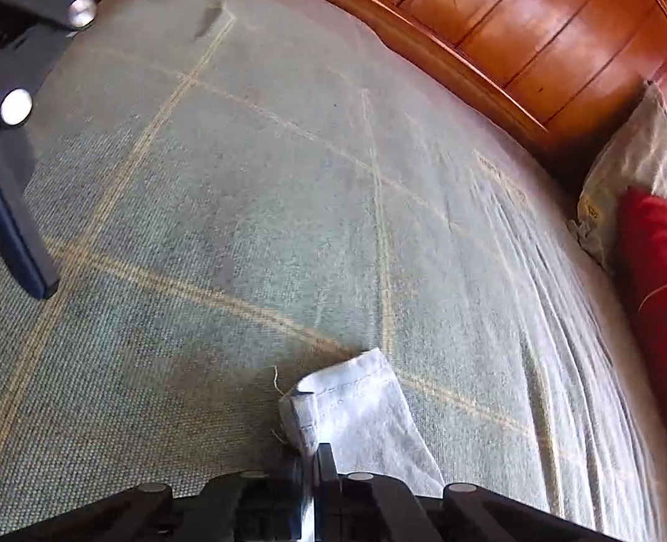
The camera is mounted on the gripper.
### Which is farther out, the garment seen at (360, 411) or pixel (285, 233)? Reply in plain English.
Of the garment seen at (360, 411) and pixel (285, 233), the one sitting further away is pixel (285, 233).

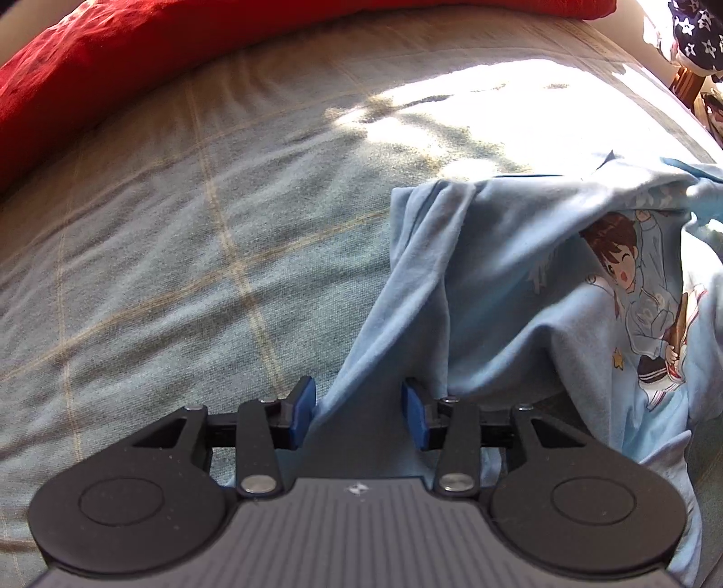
### Which is farther out, pixel (551, 120) or the green plaid bed seen at (181, 253)? Reply in plain English.
Of pixel (551, 120) and the green plaid bed seen at (181, 253), the one sitting further away is pixel (551, 120).

